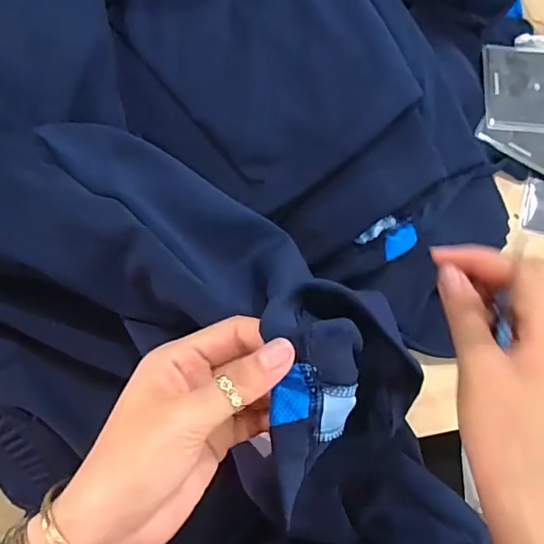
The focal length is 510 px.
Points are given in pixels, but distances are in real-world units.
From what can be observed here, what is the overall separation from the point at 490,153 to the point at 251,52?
230 mm

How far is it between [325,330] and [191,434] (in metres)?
0.073

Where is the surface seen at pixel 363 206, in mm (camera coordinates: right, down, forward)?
(71, -48, 394)

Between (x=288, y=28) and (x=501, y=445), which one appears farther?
(x=288, y=28)

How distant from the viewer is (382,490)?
385 millimetres

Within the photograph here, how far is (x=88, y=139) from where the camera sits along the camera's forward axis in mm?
332

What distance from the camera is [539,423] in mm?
230

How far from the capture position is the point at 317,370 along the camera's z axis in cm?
22.2

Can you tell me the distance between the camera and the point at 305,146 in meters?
0.385

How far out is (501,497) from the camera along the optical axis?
235mm

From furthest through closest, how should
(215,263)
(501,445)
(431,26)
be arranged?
1. (431,26)
2. (215,263)
3. (501,445)

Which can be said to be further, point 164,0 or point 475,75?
point 475,75

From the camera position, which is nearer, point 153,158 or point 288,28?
point 153,158

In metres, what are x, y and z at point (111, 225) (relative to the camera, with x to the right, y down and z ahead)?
(-0.095, -0.026, 0.322)

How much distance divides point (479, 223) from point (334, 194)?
14.3 centimetres

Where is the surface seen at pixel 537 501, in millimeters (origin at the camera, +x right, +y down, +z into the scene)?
(133, 114, 234)

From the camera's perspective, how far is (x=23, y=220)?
0.331 metres

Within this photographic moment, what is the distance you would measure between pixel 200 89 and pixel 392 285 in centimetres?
20.4

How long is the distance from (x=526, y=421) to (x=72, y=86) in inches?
13.01

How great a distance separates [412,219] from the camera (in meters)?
0.413

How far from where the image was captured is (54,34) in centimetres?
34.5

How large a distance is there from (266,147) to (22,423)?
252mm

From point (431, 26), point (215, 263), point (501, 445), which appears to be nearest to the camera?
point (501, 445)
